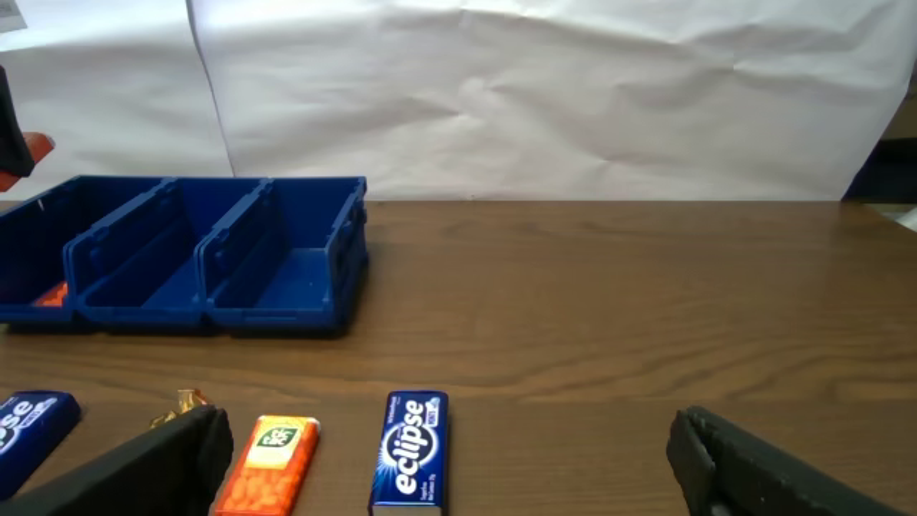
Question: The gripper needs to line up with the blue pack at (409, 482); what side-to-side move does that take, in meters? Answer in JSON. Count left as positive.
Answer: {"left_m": 0.026}

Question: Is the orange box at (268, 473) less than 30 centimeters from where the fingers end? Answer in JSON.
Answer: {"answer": true}

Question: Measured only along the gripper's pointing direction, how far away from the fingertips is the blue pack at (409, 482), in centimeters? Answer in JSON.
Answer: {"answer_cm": 8.6}

